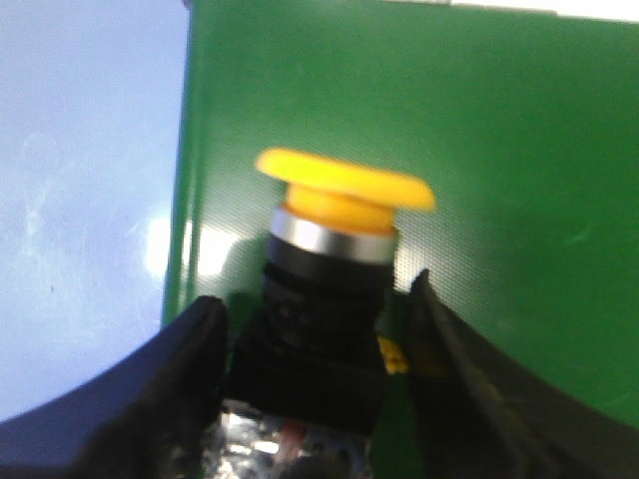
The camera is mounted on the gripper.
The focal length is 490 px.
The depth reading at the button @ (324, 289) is 10.3 centimeters.
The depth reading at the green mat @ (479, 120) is 14.6 centimeters.
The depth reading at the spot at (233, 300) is 14.1 centimeters.
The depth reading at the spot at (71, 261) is 16.0 centimeters.
